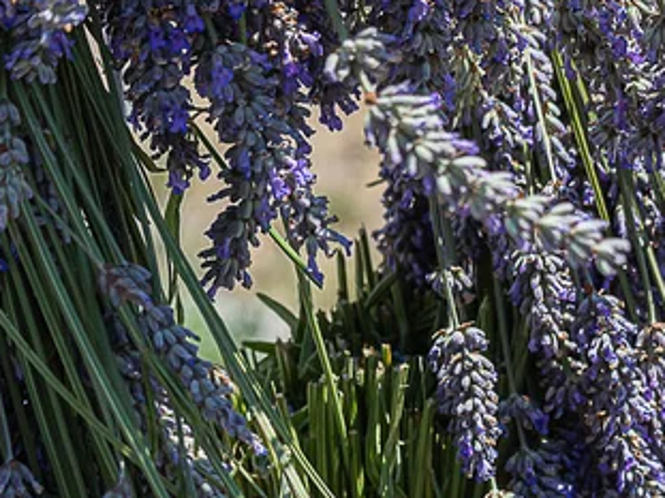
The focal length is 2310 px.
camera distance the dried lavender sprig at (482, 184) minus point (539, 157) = -23.2 cm
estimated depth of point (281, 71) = 73.3 cm
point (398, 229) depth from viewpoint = 93.6 cm
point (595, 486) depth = 90.7 cm
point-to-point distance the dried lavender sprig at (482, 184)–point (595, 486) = 29.3 cm
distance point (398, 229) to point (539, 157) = 9.3 cm
